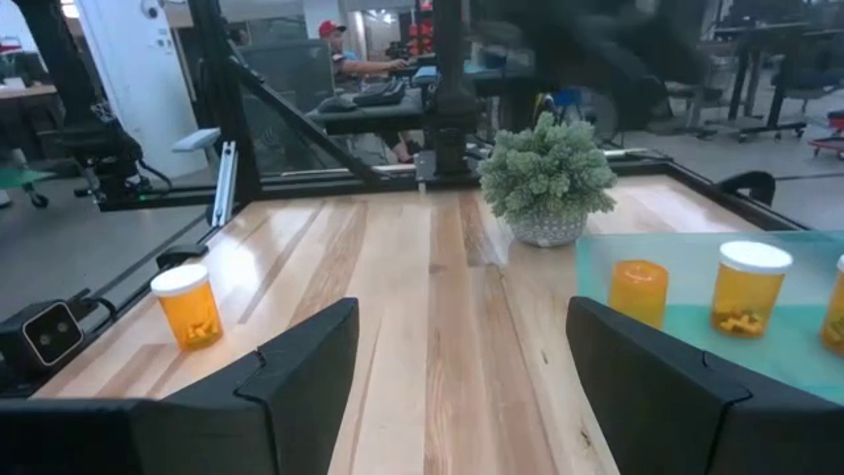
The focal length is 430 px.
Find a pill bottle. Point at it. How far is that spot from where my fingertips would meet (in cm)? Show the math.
Where the fingertips would meet: pixel (463, 313), depth: about 10.9 cm
Pill bottle: pixel (754, 264), depth: about 31.8 cm
Ahead = object depth - fingertip depth = 31.8 - 10.9 = 20.9 cm
Right of the fingertips: about 23.8 cm
Down from the fingertips: about 0.0 cm
Straight-line distance = sqrt(ahead^2 + right^2 + down^2) = sqrt(20.9^2 + 23.8^2 + 0.0^2) = 31.7 cm
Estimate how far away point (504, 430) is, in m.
0.281
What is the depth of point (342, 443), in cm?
28.1
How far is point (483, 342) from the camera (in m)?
0.365
